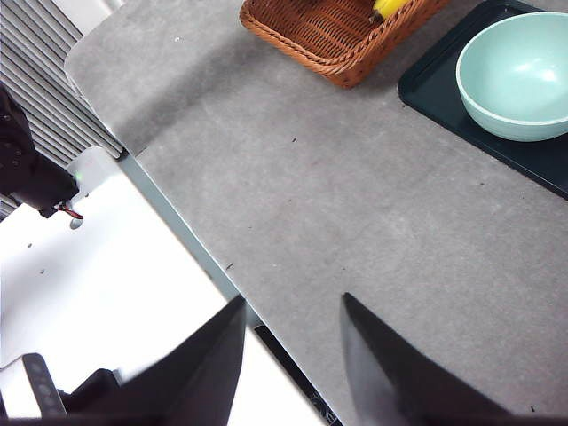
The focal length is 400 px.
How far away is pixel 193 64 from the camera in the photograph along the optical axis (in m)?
0.566

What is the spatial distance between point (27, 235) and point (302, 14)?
1.478 feet

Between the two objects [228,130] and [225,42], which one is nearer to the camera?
[228,130]

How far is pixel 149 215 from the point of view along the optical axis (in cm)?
46.2

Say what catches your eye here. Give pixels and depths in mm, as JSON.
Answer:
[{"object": "white platform", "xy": [98, 294], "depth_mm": 433}]

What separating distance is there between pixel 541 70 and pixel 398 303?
0.847ft

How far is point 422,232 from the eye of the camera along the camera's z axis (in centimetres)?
35.3

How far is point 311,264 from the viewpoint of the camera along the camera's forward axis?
37.2 centimetres

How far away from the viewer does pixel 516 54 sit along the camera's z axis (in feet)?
1.231

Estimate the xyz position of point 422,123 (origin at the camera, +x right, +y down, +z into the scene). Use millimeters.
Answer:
(133, -89, 404)

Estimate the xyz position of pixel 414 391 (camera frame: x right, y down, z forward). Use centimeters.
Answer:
(2.2, 3.2, 7.2)

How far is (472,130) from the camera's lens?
0.380 m

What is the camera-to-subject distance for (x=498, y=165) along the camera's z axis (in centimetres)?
36.0

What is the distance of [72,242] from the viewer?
18.88 inches

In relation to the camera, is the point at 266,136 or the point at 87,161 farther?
the point at 87,161

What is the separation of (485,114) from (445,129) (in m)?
0.066

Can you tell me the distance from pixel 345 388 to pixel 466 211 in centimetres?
18.0

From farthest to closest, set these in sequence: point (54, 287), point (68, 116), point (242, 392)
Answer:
point (68, 116) > point (54, 287) > point (242, 392)
